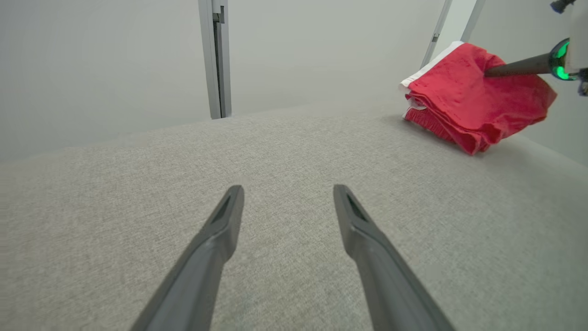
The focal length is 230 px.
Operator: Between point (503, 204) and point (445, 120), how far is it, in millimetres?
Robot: Somewhere around 134 mm.
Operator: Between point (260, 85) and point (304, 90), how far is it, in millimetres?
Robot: Somewhere around 172 mm.
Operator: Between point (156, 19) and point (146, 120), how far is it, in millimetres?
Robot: Somewhere around 210 mm.
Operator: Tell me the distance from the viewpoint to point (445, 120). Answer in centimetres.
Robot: 30.0 cm, roughly.
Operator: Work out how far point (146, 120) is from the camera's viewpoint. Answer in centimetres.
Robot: It's 50.9 cm away.
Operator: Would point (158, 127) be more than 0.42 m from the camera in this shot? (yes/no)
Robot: yes
